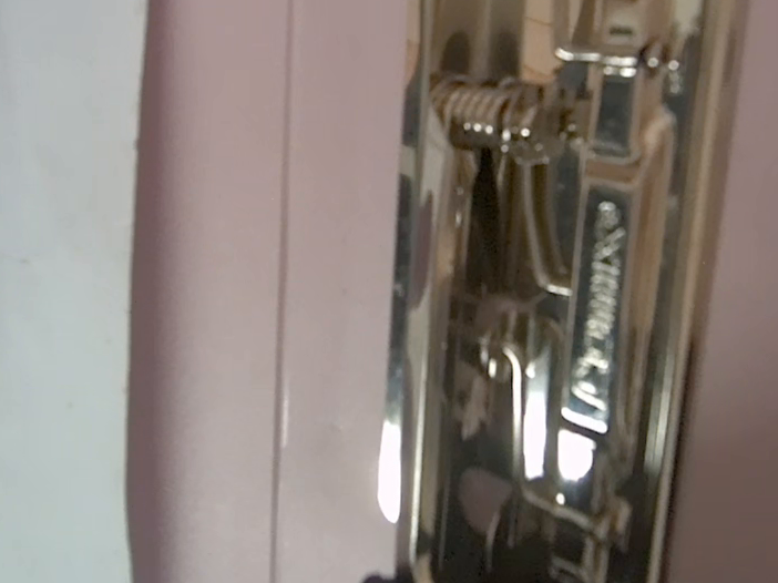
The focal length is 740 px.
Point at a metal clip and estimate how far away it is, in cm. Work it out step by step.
Position in the image: (581, 228)
Opposite edges: (396, 221), (705, 254)
Apparent size = √((705 − 396)² + (254 − 221)²) = 311 px
Real size ≈ 3.3 cm
Distance from the camera = focal length × real size / apparent size = 740 × 3.3 / 311 = 7.9 cm
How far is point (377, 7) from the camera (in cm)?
9.5
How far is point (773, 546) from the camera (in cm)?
7.6
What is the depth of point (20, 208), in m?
0.109
